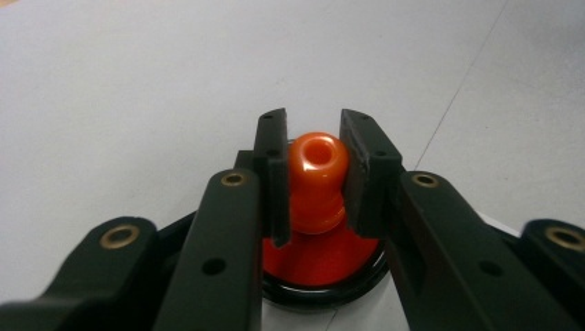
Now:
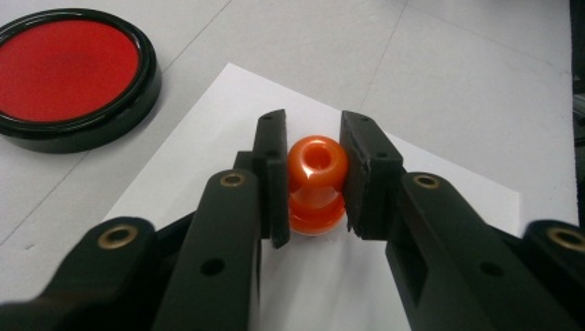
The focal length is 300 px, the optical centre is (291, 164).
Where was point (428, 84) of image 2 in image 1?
out of view
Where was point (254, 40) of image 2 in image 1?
[484, 173]
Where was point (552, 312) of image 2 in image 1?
on the gripper
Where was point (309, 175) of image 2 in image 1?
moved
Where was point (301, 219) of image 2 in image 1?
moved
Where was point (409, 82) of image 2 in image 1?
out of view
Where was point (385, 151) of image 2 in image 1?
on the gripper
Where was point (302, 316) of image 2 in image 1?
out of view
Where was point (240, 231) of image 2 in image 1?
on the gripper
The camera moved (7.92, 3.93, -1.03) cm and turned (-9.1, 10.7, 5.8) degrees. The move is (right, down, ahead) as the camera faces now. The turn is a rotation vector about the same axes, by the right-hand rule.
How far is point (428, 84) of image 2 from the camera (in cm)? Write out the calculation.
In image 1: out of view, so can't triangulate
Depth ≈ 15.7 cm
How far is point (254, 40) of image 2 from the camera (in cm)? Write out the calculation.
In image 1: (484, 173)
Lens distortion: small
Without the rotation = (484, 173) rotated by (9.1, -10.7, -5.8) degrees = (412, 111)
Disparity in x = 412 - 254 = 158 px
Pixels from centre = 412 - 291 = 121 px
Depth = (focal length · move right - pixels from centre · move ahead) / disparity = (300 · 7.92 - 121 · (-1.03)) / 158 = (2376 - (-124.63)) / 158 = 2500.63 / 158 = 15.8 cm
